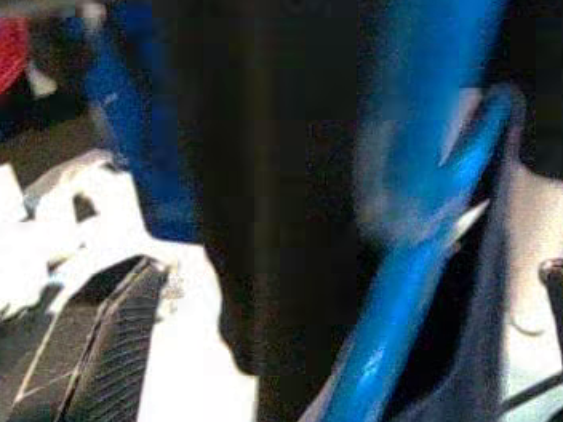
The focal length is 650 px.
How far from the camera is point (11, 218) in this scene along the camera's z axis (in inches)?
52.41

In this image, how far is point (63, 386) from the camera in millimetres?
78

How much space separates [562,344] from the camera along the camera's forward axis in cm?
10.8

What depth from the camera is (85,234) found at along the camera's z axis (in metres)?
1.276

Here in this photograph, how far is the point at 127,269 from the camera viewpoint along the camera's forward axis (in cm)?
10.5
